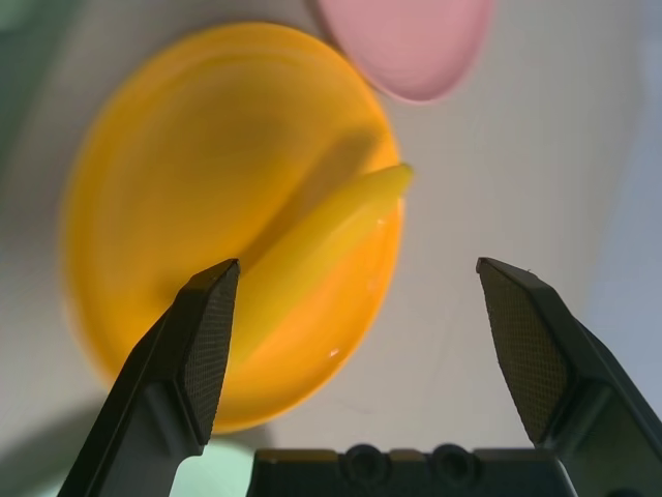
Prompt: Camera distance of point x=136, y=397? Use cm. Return JSON.
Response: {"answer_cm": 7.4}

Prompt: I'd like the distance from the camera to point x=234, y=416. Use cm. Return JSON.
Response: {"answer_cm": 20.3}

Prompt: Compute the depth of point x=618, y=440 in camera coordinates. Use cm. Return JSON.
Response: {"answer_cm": 7.2}

Prompt: what depth is point x=234, y=211 at
Use cm. Return JSON.
Response: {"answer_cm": 19.4}

